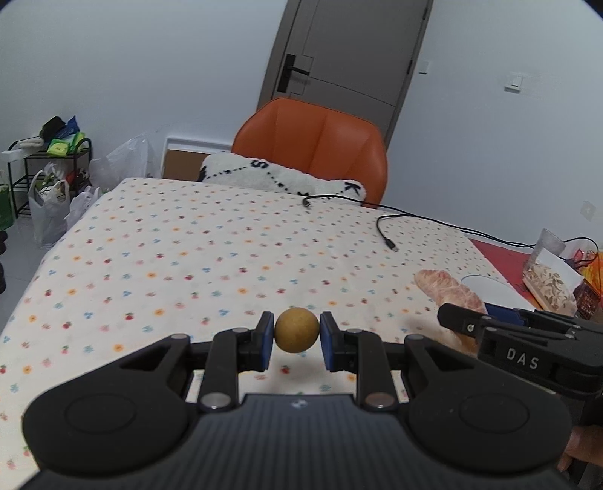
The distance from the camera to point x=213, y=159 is 29.5 in.
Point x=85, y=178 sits 49.5 in from the camera.
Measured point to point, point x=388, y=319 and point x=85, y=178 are 68.6 in apart.
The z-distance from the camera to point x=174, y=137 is 56.1 in.
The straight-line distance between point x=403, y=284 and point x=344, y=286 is 3.6 in.
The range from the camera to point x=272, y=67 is 51.8 in.
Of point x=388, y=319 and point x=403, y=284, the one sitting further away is point x=403, y=284.
